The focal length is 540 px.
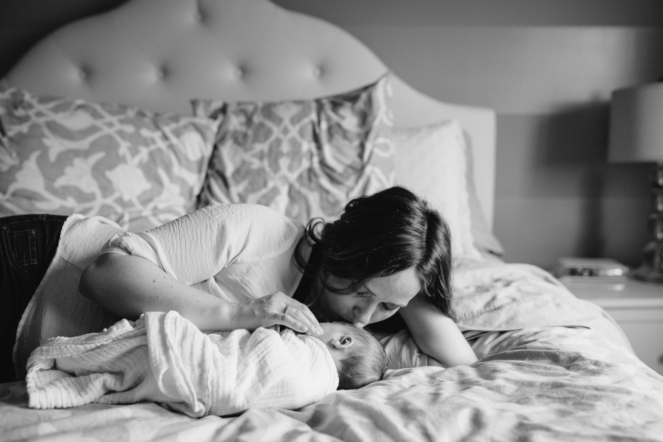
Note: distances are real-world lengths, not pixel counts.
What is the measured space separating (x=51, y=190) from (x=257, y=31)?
3.56 feet

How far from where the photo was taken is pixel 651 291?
190cm

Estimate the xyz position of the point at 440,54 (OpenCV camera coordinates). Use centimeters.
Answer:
(47, -72, 235)

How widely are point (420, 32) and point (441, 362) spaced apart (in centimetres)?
160

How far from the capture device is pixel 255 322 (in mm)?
995

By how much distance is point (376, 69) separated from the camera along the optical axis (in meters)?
2.24

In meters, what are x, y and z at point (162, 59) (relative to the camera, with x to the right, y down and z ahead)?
(-0.68, -0.65, 2.19)

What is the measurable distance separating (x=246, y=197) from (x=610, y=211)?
170 centimetres

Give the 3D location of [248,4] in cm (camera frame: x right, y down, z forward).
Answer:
(-34, -88, 220)

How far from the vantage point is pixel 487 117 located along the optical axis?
2254 millimetres

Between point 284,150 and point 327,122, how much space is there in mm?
177

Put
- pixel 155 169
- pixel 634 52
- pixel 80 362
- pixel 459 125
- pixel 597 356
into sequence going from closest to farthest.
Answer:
pixel 80 362
pixel 597 356
pixel 155 169
pixel 459 125
pixel 634 52

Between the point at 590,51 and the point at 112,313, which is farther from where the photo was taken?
the point at 590,51

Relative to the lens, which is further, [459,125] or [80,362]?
[459,125]

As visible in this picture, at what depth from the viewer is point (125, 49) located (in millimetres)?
2162

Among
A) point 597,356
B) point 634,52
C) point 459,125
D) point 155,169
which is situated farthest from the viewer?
point 634,52

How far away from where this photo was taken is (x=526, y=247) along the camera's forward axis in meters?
2.45

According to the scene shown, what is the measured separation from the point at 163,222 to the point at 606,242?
1.95m

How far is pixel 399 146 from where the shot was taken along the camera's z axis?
189 cm

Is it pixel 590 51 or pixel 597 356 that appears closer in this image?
pixel 597 356

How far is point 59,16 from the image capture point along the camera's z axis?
7.36 ft

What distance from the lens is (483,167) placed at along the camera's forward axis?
7.35ft

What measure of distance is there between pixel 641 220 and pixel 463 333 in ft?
5.16
